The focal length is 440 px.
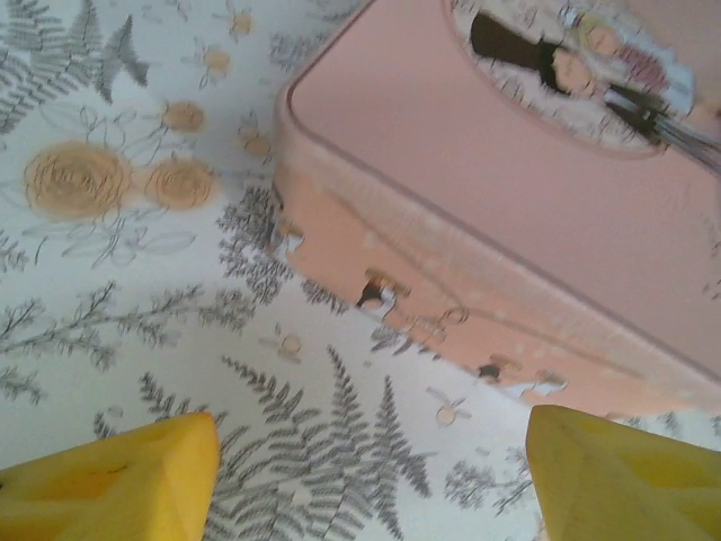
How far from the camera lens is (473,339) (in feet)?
0.570

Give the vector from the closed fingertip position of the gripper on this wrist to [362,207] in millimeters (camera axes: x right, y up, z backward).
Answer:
(-2, 54, -42)

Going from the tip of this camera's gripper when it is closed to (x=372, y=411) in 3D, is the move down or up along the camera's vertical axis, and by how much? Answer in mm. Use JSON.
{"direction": "down", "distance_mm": 24}

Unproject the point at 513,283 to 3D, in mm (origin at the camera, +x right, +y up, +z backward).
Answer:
(45, -4, -132)

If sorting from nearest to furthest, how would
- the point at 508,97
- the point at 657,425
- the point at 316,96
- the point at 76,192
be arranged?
the point at 316,96
the point at 508,97
the point at 76,192
the point at 657,425

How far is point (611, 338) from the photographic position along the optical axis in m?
0.131

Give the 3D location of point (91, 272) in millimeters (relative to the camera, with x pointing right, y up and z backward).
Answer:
(-109, 0, -174)

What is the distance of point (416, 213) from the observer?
0.126 m

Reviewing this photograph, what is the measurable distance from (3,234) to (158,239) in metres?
0.056

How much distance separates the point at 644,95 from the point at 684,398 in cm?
12.2

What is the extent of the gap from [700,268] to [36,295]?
0.784ft

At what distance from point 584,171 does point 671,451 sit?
4.14 inches

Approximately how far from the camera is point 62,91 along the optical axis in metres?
0.203

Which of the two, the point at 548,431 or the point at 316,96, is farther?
the point at 316,96

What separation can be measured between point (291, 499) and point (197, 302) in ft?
0.279

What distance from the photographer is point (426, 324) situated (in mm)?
181

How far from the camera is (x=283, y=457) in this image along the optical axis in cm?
16.6

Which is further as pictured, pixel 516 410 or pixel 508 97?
pixel 516 410

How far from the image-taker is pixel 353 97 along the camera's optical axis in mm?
135

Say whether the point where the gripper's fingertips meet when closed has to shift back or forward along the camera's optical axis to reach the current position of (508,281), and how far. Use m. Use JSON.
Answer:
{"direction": "forward", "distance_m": 0.038}

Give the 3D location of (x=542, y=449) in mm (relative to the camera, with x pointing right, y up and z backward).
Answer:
(36, -35, -87)

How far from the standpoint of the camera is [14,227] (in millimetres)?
173

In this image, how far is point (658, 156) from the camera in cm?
16.6

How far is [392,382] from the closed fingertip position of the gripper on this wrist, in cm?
9.7

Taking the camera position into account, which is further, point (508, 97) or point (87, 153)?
point (87, 153)

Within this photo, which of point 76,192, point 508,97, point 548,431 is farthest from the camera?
point 76,192

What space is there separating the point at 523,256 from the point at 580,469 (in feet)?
0.221
